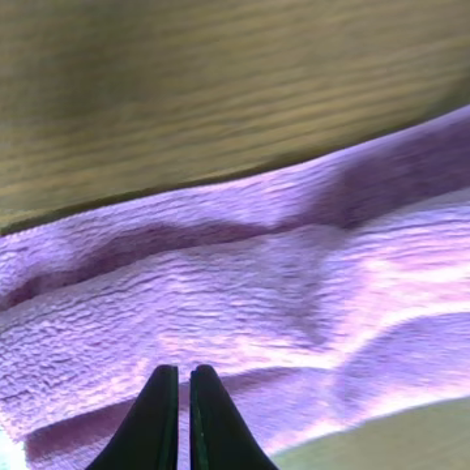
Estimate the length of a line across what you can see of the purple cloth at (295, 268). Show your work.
Physical span ≈ 12.6 cm
Edges: (273, 171), (332, 431)
Span in the image = sqrt((332 - 273)^2 + (431 - 171)^2) = 267 px
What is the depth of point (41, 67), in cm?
18.3
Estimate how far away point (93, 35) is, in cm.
18.7
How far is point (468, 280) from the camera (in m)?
0.175
